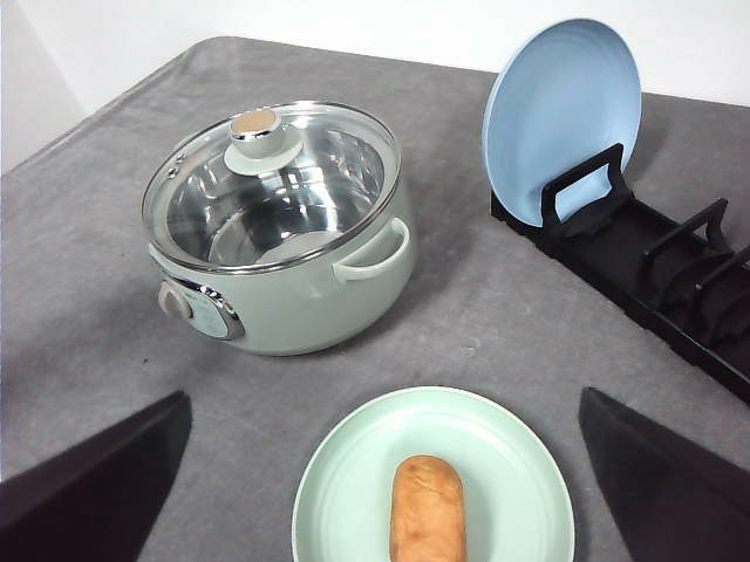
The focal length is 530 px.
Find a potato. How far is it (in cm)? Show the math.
Pixel: (428, 509)
Opposite edges: (391, 508), (464, 508)
Apparent size = 464 - 391 = 73 px
Actual size ~ 4.9 cm
Distance from the camera = focal length * actual size / apparent size = 530 * 4.9 / 73 = 35.6 cm
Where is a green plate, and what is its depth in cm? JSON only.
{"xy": [353, 493], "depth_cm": 41.2}
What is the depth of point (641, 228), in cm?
55.1
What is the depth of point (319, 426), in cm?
46.3
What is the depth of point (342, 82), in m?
0.860
